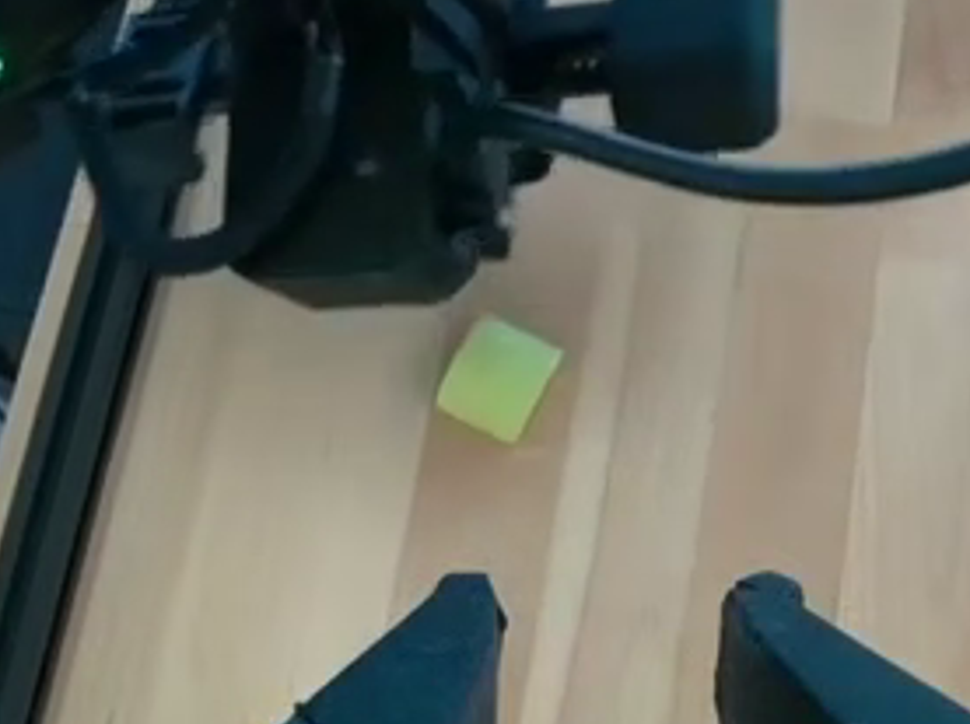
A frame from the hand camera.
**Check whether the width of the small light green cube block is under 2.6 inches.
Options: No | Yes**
Yes

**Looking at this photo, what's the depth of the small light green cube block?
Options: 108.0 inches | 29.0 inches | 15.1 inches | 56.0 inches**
15.1 inches

